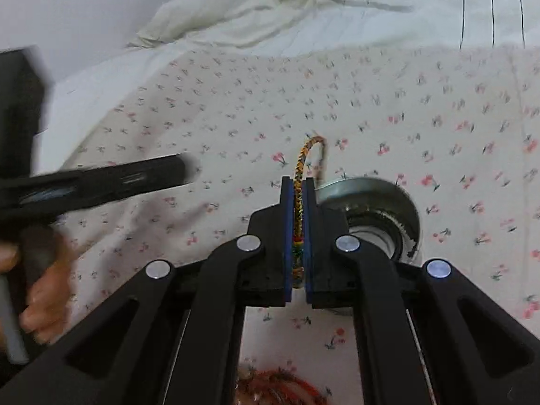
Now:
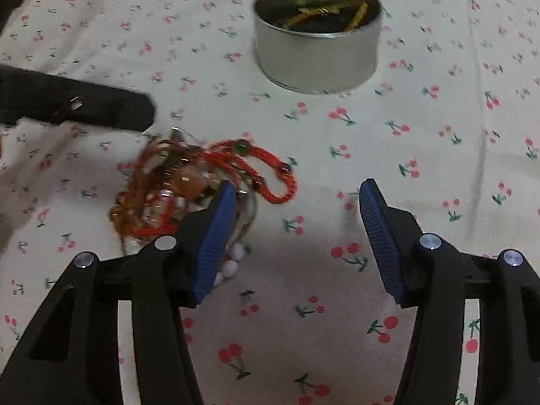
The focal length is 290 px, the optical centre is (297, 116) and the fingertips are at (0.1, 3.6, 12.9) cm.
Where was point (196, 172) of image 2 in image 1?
[247, 402]
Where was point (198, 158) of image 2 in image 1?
[249, 382]
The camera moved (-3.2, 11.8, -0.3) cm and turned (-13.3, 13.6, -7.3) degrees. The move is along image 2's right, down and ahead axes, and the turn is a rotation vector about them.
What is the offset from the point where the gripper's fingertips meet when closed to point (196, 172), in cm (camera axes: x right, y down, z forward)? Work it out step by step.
Same point in image 1: (247, 402)
Lens distortion: too large to triangulate
Depth by eye ≈ 14.5 cm
Right of the camera ≈ -5.3 cm
Down from the camera ≈ 3.0 cm
Offset = (right, down, depth) - fingertips = (-5.3, 3.0, 14.5) - (0.1, 3.6, 12.9) = (-5.4, -0.6, 1.6) cm
Between the fingers? no
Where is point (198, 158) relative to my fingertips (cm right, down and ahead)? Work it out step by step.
Same point in image 1: (249, 382)
Lens distortion: too large to triangulate
Depth by eye ≈ 15.6 cm
Right of the camera ≈ -5.6 cm
Down from the camera ≈ 2.4 cm
Offset = (right, down, depth) - fingertips = (-5.6, 2.4, 15.6) - (0.1, 3.6, 12.9) = (-5.7, -1.2, 2.7) cm
Between the fingers? no
